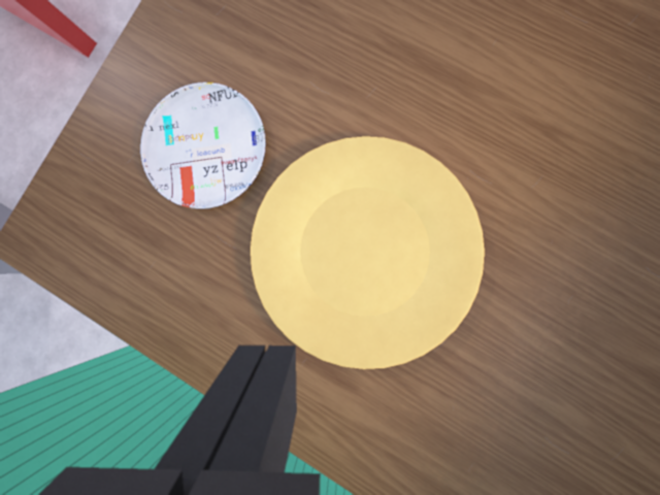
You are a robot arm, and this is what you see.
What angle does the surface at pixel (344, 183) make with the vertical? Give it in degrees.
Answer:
72
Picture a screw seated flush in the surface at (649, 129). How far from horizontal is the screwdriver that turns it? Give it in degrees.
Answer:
90
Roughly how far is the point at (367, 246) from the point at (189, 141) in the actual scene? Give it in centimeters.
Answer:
24.1
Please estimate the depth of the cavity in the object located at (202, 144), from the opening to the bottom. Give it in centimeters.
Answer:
0.8
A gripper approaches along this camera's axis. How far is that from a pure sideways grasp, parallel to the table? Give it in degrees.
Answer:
85
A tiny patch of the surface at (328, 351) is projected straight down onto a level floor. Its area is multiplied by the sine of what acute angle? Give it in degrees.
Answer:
78
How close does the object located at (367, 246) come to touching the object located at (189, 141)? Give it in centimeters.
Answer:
2.4
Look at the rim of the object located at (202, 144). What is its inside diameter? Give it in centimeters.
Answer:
14.2
